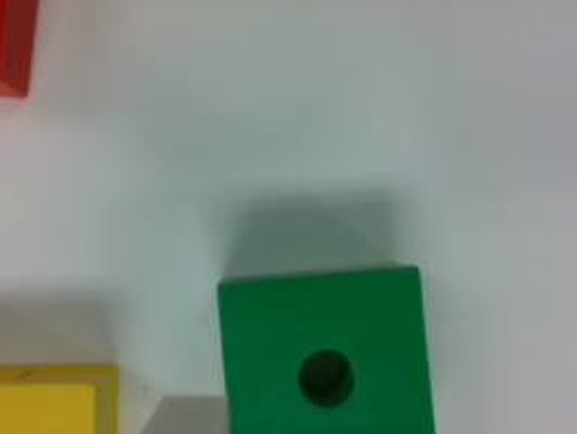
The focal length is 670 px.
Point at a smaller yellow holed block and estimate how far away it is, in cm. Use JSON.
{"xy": [25, 432], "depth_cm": 18.6}
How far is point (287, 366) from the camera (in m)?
0.186
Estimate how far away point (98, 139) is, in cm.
21.5
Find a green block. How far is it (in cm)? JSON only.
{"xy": [327, 357], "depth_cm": 20.7}
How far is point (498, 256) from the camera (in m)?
0.215
